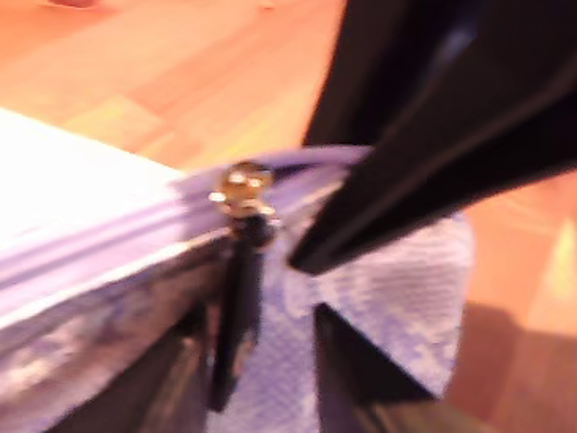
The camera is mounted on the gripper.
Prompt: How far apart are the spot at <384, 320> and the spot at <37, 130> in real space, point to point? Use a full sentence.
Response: Between the spot at <384, 320> and the spot at <37, 130>, the distance is 167 millimetres.

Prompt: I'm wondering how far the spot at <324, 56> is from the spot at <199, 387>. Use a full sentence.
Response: The distance from the spot at <199, 387> to the spot at <324, 56> is 291 millimetres.

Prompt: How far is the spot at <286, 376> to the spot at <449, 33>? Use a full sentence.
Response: The 3D distance between the spot at <286, 376> and the spot at <449, 33> comes to 78 millimetres.

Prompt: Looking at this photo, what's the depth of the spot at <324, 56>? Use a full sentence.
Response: The spot at <324, 56> lies at roughly 383 millimetres from the camera.

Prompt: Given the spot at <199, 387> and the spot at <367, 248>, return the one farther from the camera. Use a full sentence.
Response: Of the spot at <199, 387> and the spot at <367, 248>, the one with the larger depth is the spot at <367, 248>.

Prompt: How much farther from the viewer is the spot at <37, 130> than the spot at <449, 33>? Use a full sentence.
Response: Behind the spot at <449, 33>, at a greater camera distance, sits the spot at <37, 130>, by 119 millimetres.

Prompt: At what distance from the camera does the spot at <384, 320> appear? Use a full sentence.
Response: As far as I can tell, the spot at <384, 320> is 163 millimetres from the camera.

